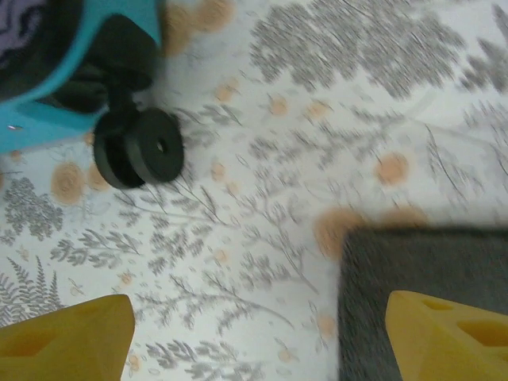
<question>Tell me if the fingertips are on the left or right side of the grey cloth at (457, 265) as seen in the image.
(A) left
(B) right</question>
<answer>(A)</answer>
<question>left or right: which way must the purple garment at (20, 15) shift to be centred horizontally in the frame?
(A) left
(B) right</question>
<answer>(B)</answer>
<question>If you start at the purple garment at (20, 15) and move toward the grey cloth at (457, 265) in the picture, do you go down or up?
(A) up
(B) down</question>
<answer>(B)</answer>
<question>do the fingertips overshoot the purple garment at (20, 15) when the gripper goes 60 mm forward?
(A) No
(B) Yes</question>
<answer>(A)</answer>
